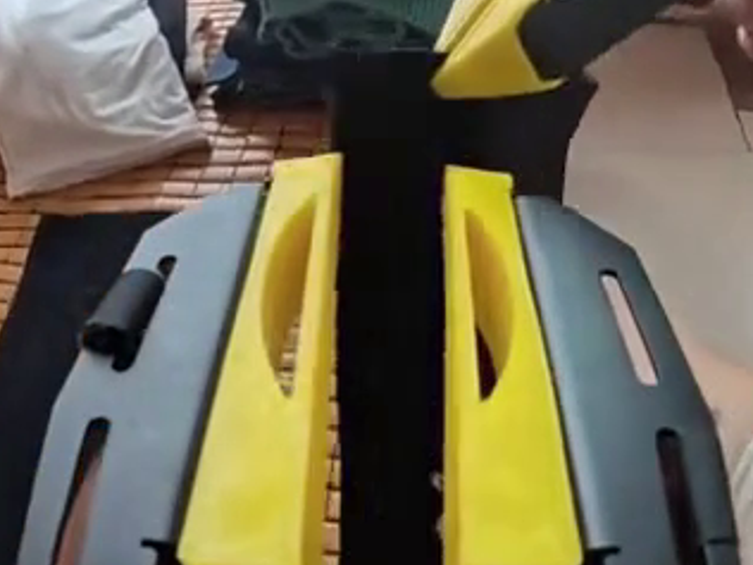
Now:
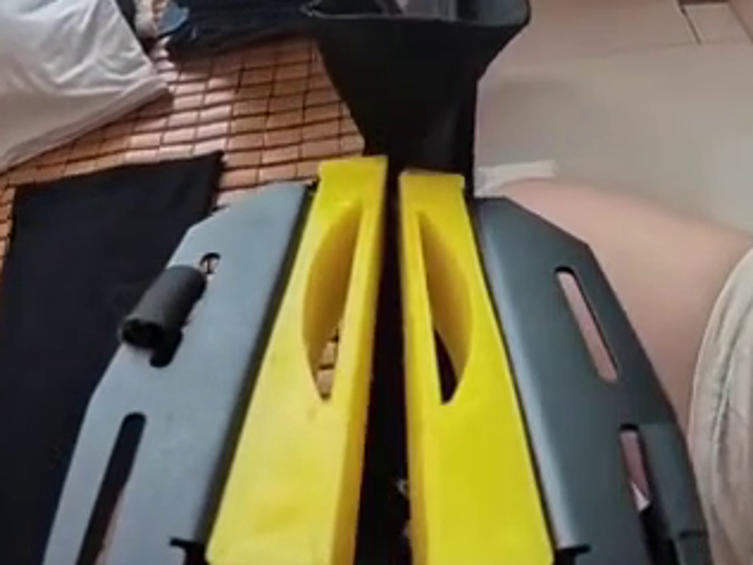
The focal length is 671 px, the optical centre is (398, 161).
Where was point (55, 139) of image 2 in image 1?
[88, 172]
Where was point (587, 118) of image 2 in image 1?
[628, 215]
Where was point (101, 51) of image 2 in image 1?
[146, 91]
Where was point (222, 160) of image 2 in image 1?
hidden
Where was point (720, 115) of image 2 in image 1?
out of view
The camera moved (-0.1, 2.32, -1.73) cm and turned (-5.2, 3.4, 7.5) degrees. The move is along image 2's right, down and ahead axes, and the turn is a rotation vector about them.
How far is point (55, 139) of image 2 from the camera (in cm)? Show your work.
In image 1: (88, 172)
Lens distortion: too large to triangulate
Depth by eye ≈ 70.9 cm
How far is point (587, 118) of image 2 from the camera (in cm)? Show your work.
In image 1: (628, 215)
Lens distortion: too large to triangulate
Depth by eye ≈ 133.6 cm
